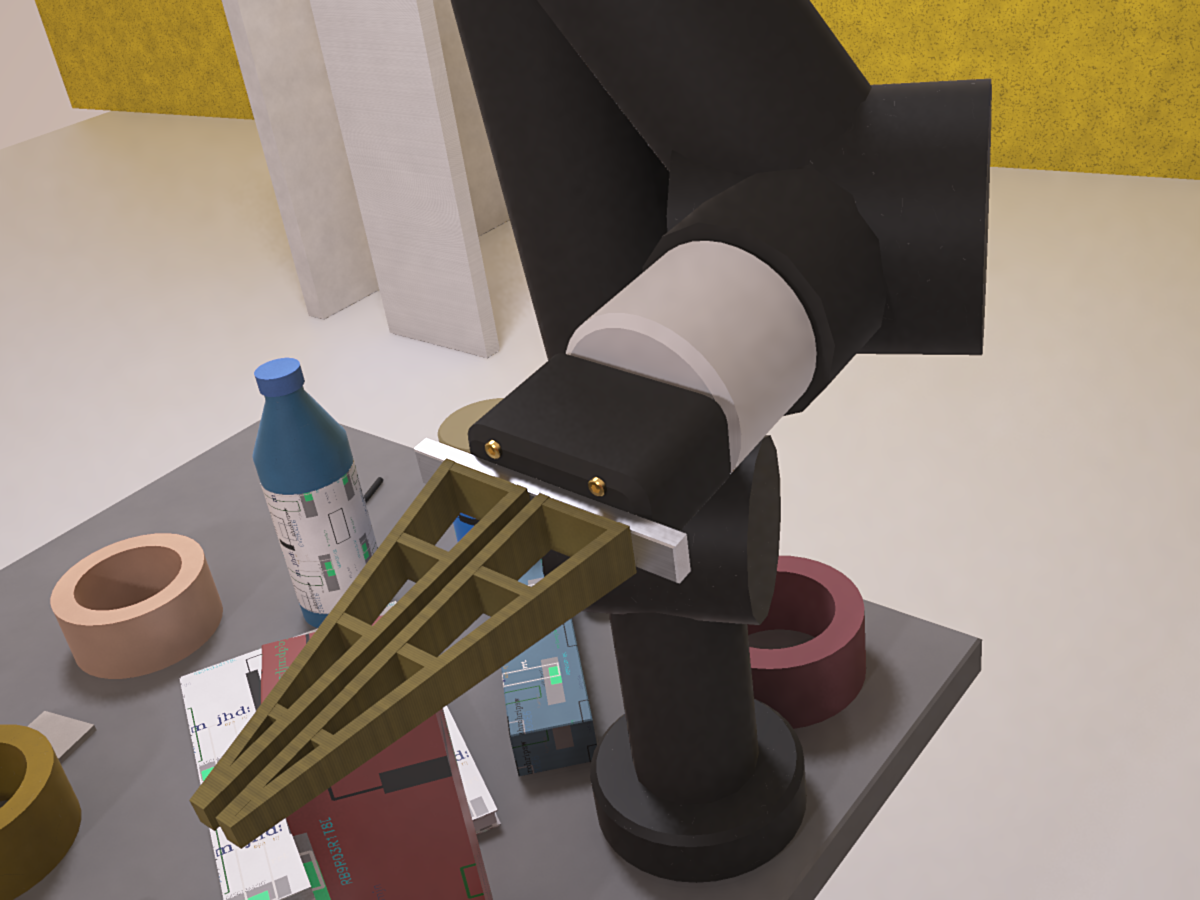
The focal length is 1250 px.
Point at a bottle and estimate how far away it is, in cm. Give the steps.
Location: (310, 490)
Edges: (267, 502), (357, 474)
Apparent span = sqrt((357 - 267)^2 + (502 - 474)^2) = 94 px
Actual span ≈ 6.2 cm
Distance from the camera = focal length * actual span / apparent span = 1250 * 6.2 / 94 = 82.4 cm
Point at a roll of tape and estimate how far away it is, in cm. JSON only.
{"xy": [143, 624], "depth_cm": 85.0}
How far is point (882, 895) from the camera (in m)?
1.398
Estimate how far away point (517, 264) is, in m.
3.156
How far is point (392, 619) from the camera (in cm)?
29.1
